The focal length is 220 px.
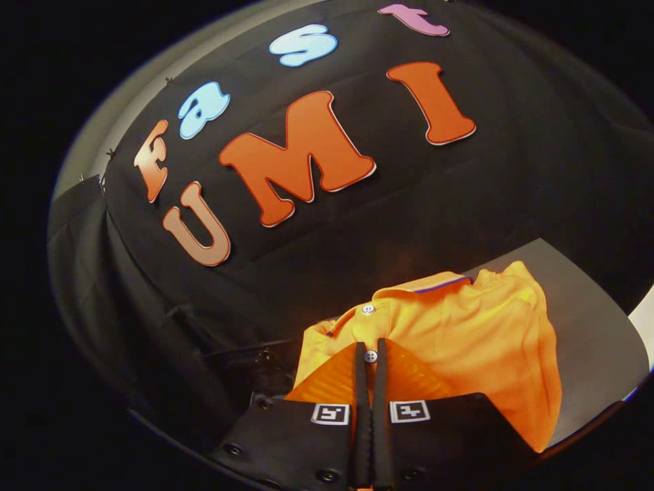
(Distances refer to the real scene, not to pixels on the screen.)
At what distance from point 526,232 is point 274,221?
3.058ft

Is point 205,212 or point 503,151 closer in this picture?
point 503,151

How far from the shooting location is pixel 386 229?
0.696 metres

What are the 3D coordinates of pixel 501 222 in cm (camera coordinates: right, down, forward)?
(59.6, -10.1, 59.7)

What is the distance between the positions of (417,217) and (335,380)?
2.151 feet

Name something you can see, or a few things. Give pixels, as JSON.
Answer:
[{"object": "grey counter", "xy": [583, 320]}, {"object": "orange shirt", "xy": [473, 334]}]

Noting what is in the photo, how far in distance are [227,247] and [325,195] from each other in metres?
0.474

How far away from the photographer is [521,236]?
60.0 cm

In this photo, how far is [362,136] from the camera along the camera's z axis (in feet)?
1.874

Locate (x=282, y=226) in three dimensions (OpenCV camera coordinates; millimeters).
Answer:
(-154, -73, 754)

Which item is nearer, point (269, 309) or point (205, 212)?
point (205, 212)

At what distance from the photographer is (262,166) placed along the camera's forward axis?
657 mm

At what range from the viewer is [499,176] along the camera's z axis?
1.742ft

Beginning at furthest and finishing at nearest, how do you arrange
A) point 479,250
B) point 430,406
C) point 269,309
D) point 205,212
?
point 269,309 → point 205,212 → point 479,250 → point 430,406

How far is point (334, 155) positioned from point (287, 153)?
146 millimetres

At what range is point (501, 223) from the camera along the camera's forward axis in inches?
23.56

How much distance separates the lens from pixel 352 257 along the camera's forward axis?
0.766 m

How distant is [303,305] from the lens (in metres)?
0.925
